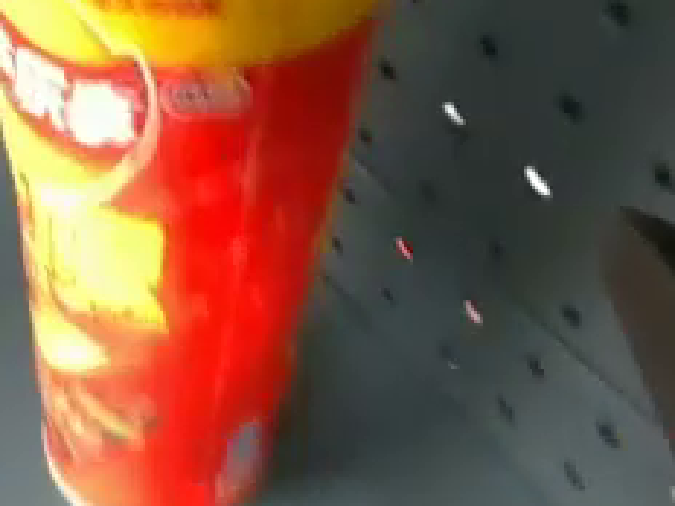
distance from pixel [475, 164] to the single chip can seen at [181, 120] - 14.5 centimetres
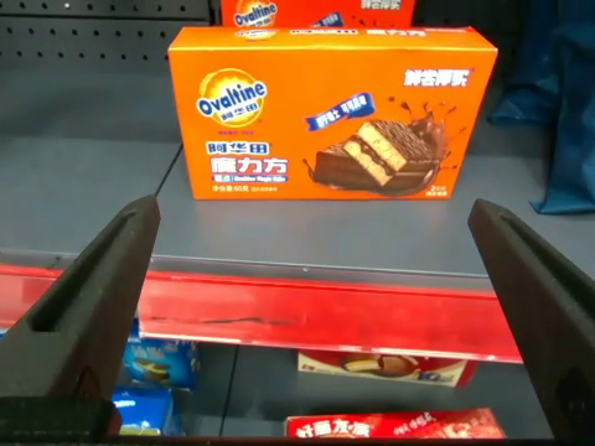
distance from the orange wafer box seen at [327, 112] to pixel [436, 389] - 52.5 centimetres
